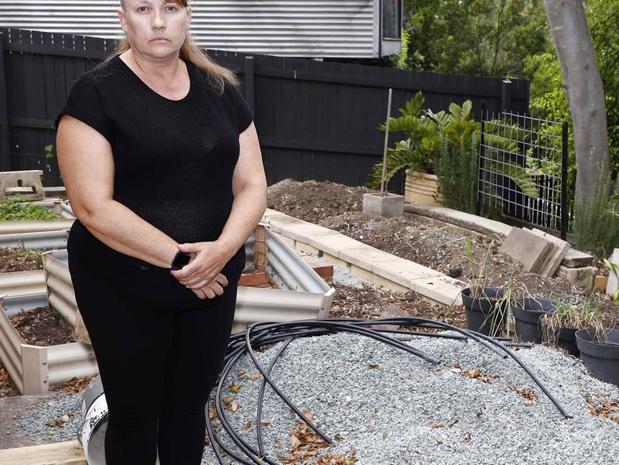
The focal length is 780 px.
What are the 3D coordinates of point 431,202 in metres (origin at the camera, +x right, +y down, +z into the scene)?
(1.36, -0.34, 8.75)

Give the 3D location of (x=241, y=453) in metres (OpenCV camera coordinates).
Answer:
(-0.27, 0.89, 3.12)

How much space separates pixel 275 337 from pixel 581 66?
4.61 metres

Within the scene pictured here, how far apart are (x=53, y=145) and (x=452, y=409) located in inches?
314

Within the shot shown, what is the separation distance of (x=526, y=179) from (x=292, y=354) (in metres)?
4.74

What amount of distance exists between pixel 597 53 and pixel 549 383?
28.3 feet

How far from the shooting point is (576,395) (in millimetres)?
3340

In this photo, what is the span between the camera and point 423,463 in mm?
2903

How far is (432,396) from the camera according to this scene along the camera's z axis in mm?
3258

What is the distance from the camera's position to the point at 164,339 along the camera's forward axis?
87.8 inches

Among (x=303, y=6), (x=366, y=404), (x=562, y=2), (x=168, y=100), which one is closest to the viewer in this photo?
(x=168, y=100)

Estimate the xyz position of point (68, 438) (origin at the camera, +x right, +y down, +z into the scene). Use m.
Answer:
(-1.01, 0.86, 3.22)

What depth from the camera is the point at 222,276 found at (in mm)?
2224

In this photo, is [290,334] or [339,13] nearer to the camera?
[290,334]

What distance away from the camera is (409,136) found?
9.05 meters

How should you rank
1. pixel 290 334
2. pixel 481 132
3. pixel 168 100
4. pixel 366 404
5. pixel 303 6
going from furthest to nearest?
pixel 303 6, pixel 481 132, pixel 290 334, pixel 366 404, pixel 168 100

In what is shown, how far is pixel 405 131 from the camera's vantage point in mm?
8861

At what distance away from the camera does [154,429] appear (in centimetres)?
234

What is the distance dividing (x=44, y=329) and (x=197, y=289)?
2562 millimetres

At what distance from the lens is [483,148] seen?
27.3 feet

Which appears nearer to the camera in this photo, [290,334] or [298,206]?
[290,334]

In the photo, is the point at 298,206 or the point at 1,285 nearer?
the point at 1,285

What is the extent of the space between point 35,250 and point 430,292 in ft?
10.4
